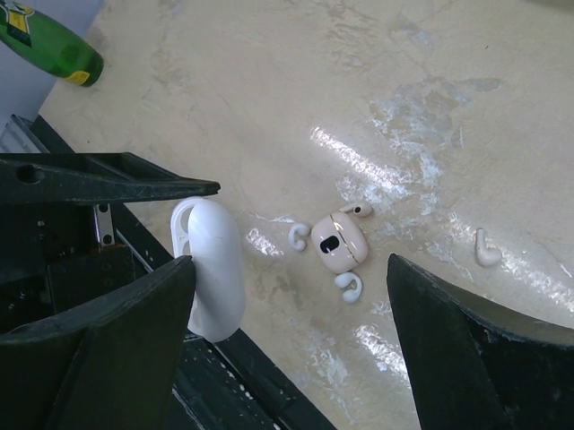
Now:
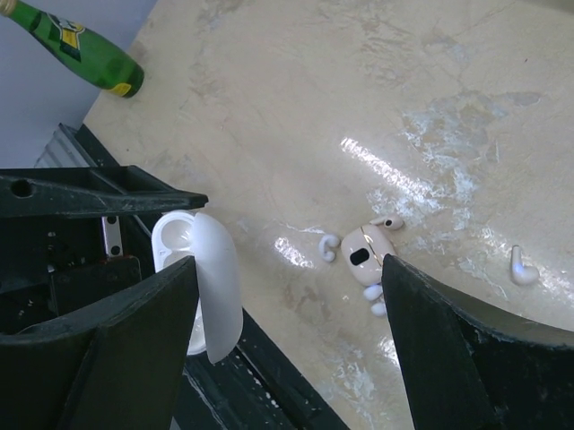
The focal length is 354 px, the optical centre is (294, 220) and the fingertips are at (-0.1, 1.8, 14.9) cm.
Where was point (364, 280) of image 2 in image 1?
[335, 268]
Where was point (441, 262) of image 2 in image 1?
[410, 247]
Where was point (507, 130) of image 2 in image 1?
[470, 116]
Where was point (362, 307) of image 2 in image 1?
[334, 295]
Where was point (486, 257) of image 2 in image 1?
[452, 241]
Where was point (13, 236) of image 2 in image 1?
out of view
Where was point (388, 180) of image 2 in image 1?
[357, 167]
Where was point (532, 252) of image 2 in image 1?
[495, 234]
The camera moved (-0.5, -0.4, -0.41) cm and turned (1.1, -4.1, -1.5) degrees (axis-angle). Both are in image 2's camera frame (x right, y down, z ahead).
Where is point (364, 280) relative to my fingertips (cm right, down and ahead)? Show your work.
Match in image 1: (335, 268)
Lens distortion: small
With the camera's turn undone = (335, 268) rotated by (-1.1, 4.1, 1.5) degrees = (360, 277)
Parallax in x = 360 - 364 = -4 px, too small to triangulate
Depth ≈ 32.0 cm
Right of the camera = (x - centre x) × depth / focal length = (364 - 294) × 32.0 / 354 = 6.3 cm
Down from the camera = (y - centre y) × depth / focal length = (280 - 220) × 32.0 / 354 = 5.4 cm
Offset = (right, down, depth) - fingertips = (6.3, 5.4, 32.0) - (-0.1, 1.8, 14.9) = (6.4, 3.6, 17.1) cm
Between the fingers? no
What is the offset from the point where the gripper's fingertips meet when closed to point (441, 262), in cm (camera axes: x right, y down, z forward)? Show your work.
Match in image 1: (410, 247)
Lens distortion: small
With the camera's turn undone = (410, 247) rotated by (-1.1, 4.1, 1.5) degrees = (438, 258)
Parallax in y = 258 - 262 = -4 px, too small to triangulate
Depth ≈ 31.2 cm
Right of the camera = (x - centre x) × depth / focal length = (441 - 294) × 31.2 / 354 = 13.0 cm
Down from the camera = (y - centre y) × depth / focal length = (262 - 220) × 31.2 / 354 = 3.7 cm
Offset = (right, down, depth) - fingertips = (13.0, 3.7, 31.2) - (-0.1, 1.8, 14.9) = (13.1, 1.9, 16.3) cm
Between the fingers? no
